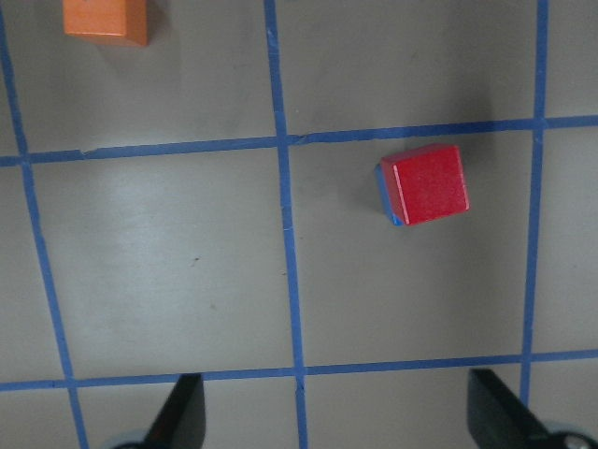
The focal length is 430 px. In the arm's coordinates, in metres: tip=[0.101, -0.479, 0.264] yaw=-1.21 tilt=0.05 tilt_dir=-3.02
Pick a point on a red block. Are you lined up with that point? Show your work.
Red block: pixel (424, 178)
Where the gripper would land: (316, 239)
Offset right in the image ≈ 0.080 m
Offset up in the image ≈ 0.064 m
Image right, in the arm's axes = (cos(yaw), sin(yaw)) = (cos(-1.21), sin(-1.21)) = (0.353, -0.936)
Image up, in the arm's axes = (-sin(yaw), cos(yaw)) = (0.936, 0.353)
Move = offset right × image right + offset up × image up = 0.080 × (0.353, -0.936) + 0.064 × (0.936, 0.353) = (0.088, -0.052) m
Target = tip + move = (0.101, -0.479) + (0.088, -0.052) = (0.189, -0.531) m
Distance to move = √(0.088² + (-0.052)²) = 0.102 m
Lined up (within 0.02 m)? 0.102 ≥ 0.02, so no
